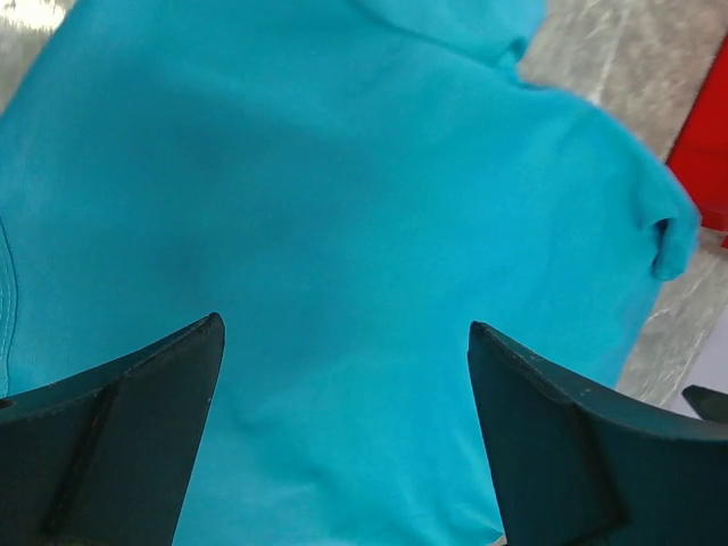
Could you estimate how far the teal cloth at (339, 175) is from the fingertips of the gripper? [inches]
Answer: It measures 4.0 inches.
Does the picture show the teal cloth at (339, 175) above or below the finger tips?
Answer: In the picture, the teal cloth at (339, 175) is above the finger tips.
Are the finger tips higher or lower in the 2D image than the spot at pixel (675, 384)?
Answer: The finger tips are higher in the 2D image.
